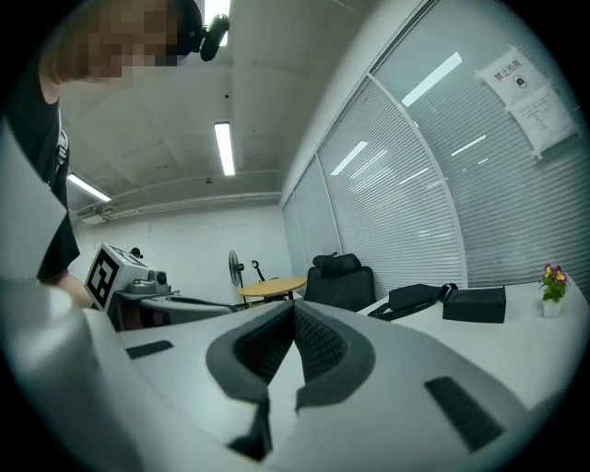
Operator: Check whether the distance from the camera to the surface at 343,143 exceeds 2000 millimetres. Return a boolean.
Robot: false
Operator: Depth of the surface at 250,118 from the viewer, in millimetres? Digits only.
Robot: 2024
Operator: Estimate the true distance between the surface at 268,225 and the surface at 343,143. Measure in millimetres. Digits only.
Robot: 2747
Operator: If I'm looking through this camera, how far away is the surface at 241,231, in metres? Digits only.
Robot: 3.391
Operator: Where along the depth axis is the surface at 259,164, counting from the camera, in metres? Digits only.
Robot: 3.300
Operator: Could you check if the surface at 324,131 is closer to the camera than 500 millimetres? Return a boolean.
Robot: false
